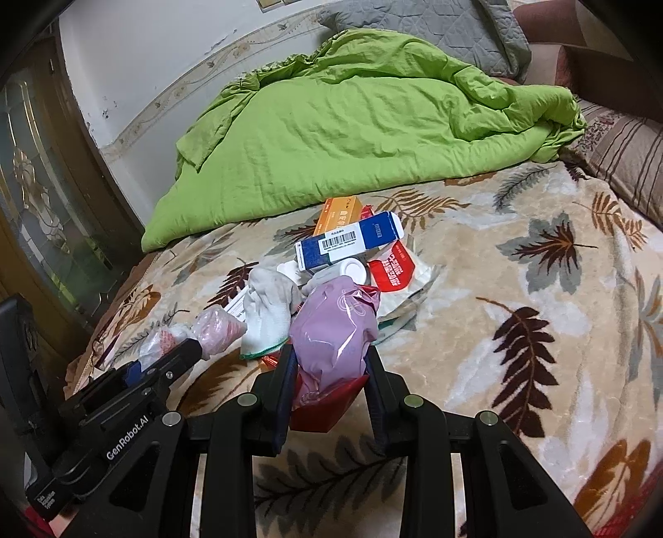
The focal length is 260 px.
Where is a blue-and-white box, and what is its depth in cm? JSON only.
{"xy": [330, 247], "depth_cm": 26.6}
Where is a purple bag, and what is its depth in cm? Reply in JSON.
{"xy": [332, 331], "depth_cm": 11.3}
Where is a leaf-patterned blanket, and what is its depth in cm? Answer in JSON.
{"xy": [537, 324], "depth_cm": 16.3}
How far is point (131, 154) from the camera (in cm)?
81.6
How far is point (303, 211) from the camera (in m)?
0.505
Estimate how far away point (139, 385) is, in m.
0.110
